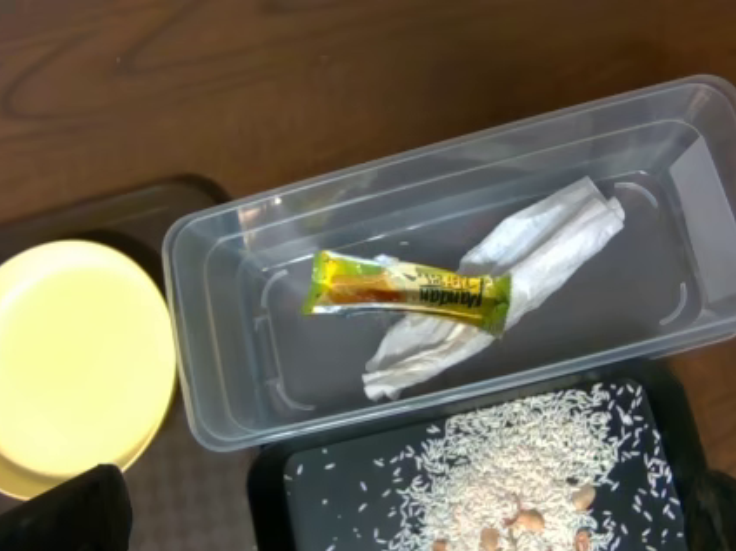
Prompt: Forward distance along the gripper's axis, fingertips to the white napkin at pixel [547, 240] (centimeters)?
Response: roughly 27.9 cm

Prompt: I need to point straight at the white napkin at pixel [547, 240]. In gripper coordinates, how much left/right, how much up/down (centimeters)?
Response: right: 9.3 cm, then down: 3.9 cm

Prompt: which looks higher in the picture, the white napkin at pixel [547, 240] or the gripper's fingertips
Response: the white napkin at pixel [547, 240]

